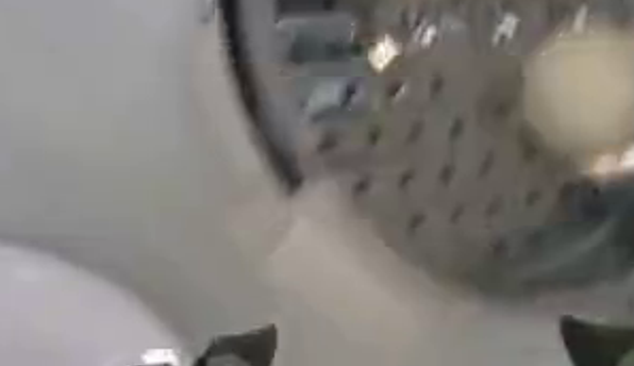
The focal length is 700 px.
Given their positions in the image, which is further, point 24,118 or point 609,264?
point 24,118

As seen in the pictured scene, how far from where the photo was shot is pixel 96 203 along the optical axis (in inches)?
17.51

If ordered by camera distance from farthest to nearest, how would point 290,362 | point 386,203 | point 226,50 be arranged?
point 290,362 > point 386,203 > point 226,50

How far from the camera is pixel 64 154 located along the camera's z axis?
439mm

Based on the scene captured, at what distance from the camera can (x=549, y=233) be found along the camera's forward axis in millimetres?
365

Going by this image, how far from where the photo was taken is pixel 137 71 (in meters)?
0.451

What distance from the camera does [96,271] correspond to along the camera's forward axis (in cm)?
44.5

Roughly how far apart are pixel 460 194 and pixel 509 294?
0.084 m

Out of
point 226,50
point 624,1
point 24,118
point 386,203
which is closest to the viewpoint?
point 226,50

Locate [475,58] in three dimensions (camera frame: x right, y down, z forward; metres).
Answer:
(0.085, -0.066, 0.362)

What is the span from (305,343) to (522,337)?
0.181 meters

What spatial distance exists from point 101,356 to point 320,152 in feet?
0.664

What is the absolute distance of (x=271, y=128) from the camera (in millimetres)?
317

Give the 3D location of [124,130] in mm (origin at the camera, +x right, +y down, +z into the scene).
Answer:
(-119, -33, 449)

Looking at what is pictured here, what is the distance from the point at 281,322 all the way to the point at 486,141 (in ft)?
0.657

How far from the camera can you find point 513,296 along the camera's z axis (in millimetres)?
293

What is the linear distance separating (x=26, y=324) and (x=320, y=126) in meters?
0.220

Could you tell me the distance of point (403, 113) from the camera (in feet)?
1.154

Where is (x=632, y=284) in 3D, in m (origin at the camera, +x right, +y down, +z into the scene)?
(0.147, 0.047, 0.310)

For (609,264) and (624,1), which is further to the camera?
(624,1)

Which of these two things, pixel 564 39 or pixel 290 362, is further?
pixel 290 362

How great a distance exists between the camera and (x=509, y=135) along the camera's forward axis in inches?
14.63

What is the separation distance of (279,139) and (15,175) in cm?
19.7
